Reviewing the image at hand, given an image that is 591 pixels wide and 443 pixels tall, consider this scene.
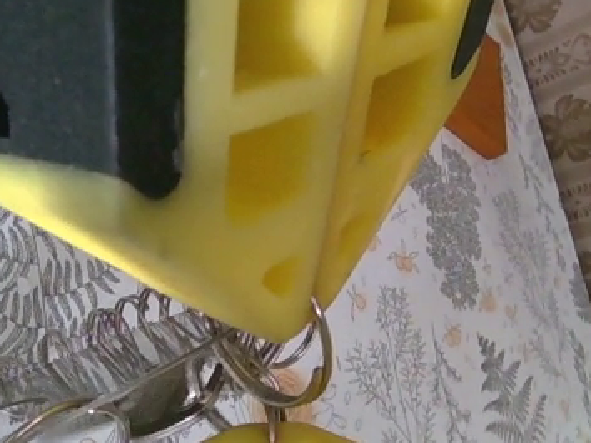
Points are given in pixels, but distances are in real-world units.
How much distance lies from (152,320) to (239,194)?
0.233 metres

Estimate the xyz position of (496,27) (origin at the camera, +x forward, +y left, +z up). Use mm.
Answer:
(656, -200, 194)

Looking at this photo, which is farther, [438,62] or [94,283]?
[94,283]

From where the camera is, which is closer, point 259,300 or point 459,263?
point 259,300

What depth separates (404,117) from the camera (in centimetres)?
7.4

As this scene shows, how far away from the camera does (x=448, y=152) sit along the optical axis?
0.510m

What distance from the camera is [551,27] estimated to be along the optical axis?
0.668 meters

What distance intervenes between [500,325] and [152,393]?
0.299 m

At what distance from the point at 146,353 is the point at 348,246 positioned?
0.220 m

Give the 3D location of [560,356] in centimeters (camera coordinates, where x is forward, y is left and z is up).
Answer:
(53.7, -21.3, -10.9)

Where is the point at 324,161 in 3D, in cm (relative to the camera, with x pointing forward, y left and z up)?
(6.2, -0.3, 0.6)

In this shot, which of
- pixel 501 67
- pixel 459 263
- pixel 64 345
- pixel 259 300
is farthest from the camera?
pixel 501 67

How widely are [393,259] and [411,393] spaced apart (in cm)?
8.3

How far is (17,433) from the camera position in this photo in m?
0.229

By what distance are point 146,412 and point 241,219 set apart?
0.236 meters

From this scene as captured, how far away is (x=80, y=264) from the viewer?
27.0cm

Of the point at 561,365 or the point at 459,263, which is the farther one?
the point at 561,365

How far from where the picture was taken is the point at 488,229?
20.39 inches

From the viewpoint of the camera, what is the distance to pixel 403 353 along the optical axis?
1.312ft

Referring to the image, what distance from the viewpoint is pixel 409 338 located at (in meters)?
0.410

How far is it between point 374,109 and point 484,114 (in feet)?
1.591

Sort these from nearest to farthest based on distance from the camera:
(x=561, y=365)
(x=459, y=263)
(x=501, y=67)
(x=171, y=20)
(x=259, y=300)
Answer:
(x=171, y=20) < (x=259, y=300) < (x=459, y=263) < (x=561, y=365) < (x=501, y=67)

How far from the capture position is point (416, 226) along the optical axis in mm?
450
